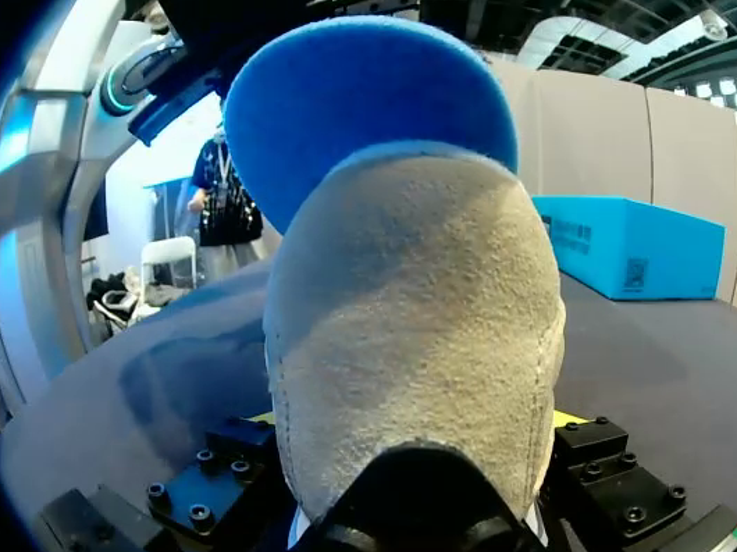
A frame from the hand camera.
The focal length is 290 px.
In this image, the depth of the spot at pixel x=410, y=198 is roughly 2.4 inches.
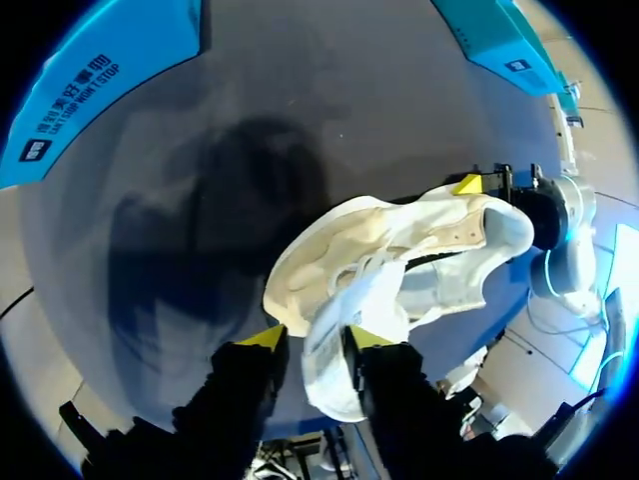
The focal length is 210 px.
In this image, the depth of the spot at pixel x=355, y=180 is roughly 8.1 inches.
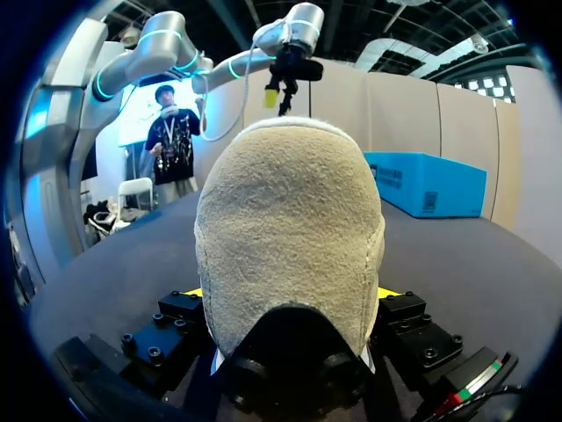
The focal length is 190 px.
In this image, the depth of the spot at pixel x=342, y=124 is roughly 60.2 inches.
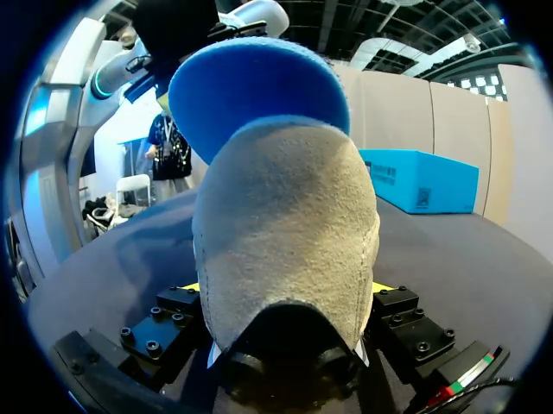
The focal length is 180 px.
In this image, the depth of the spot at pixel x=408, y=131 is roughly 57.4 inches.
